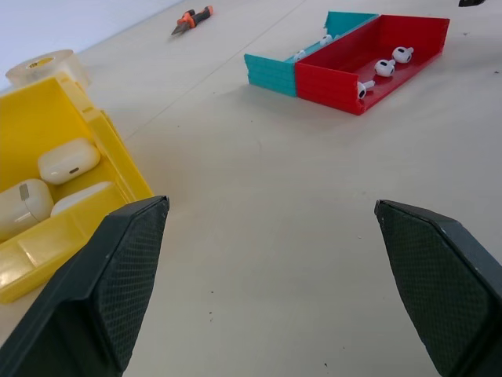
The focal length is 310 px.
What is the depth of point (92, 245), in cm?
6.6
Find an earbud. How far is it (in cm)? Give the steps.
Pixel: (384, 67)
Opposite edges: (374, 68), (394, 68)
Size in the image = 394 − 374 = 20 px
Real size ≈ 1.9 cm
Depth = focal length × real size / size in the image = 310 × 1.9 / 20 = 29.4 cm
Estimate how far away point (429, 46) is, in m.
0.326
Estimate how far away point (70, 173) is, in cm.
28.0
